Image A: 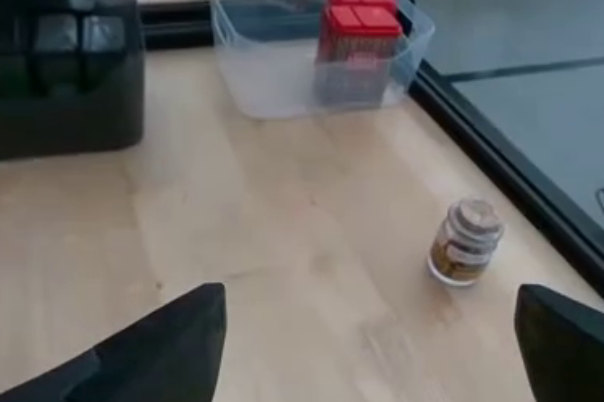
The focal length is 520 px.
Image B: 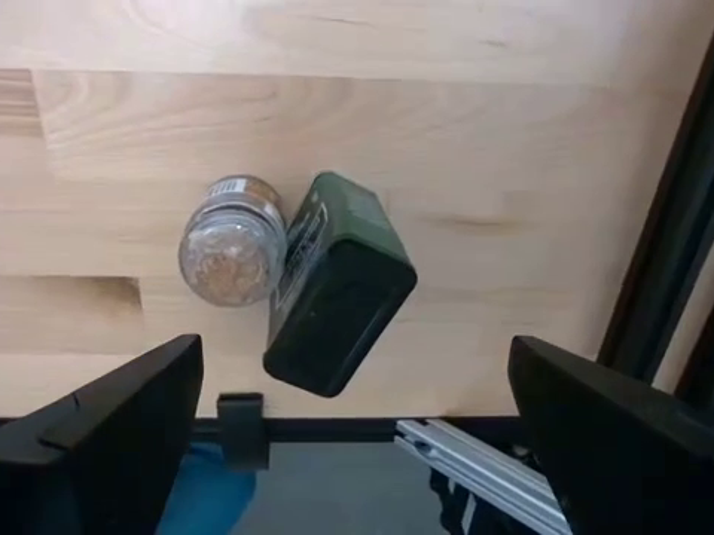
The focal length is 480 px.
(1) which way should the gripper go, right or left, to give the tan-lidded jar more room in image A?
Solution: left
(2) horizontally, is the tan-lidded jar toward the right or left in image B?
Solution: left
